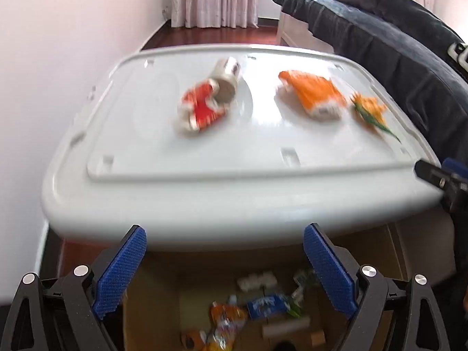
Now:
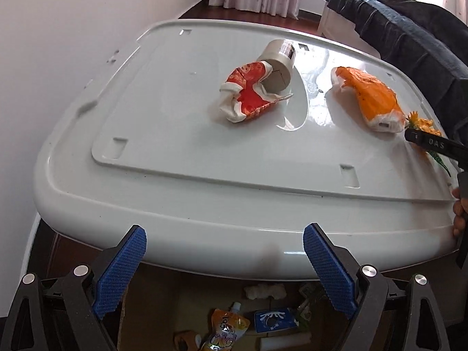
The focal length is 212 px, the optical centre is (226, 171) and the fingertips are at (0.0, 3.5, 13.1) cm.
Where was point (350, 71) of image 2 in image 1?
[289, 73]
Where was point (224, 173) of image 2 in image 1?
[188, 170]
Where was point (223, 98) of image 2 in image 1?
[181, 115]
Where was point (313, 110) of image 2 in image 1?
[258, 111]
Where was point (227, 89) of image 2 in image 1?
[182, 108]
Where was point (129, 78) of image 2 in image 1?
[107, 109]
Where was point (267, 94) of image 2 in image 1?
[218, 106]
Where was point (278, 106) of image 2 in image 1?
[228, 113]
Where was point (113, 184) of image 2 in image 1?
[107, 191]
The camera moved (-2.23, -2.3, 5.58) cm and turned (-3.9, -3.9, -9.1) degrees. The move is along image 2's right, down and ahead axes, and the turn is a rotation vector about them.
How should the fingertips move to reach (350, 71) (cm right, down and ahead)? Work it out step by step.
Same point in image 1: (289, 73)
Lens distortion: too large to triangulate
Depth by eye ≈ 23.2 cm
Right of the camera ≈ 17.2 cm
Down from the camera ≈ -13.9 cm
Offset = (right, down, depth) − fingertips = (17.2, -13.9, 23.2) − (0.0, 3.5, 13.1) = (17.2, -17.4, 10.1) cm
Is that point where the fingertips would close? no
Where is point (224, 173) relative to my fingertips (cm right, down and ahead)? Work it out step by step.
Same point in image 1: (188, 170)
Lens distortion: small
Without the rotation = (188, 170) rotated by (3.9, 3.9, 9.1) degrees = (204, 151)
Disparity in y = 151 − 173 = -22 px
Pixels from centre = 151 − 171 = -20 px
Depth = (focal length × move down − pixels from centre × move ahead) ÷ disparity = (212 × (-2.3) − (-20) × 5.58) ÷ (-22) = (-487.6 − (-111.6)) ÷ (-22) = -376 ÷ (-22) = 17.1 cm
Right of the camera = (x − centre x) × depth ÷ focal length = (224 − 226) × 17.1 ÷ 212 = -0.2 cm
Down from the camera = (y − centre y) × depth ÷ focal length = (173 − 171) × 17.1 ÷ 212 = 0.2 cm
Offset = (right, down, depth) − fingertips = (-0.2, 0.2, 17.1) − (0.0, 3.5, 13.1) = (-0.2, -3.3, 4.0) cm
Is that point where the fingertips would close? no
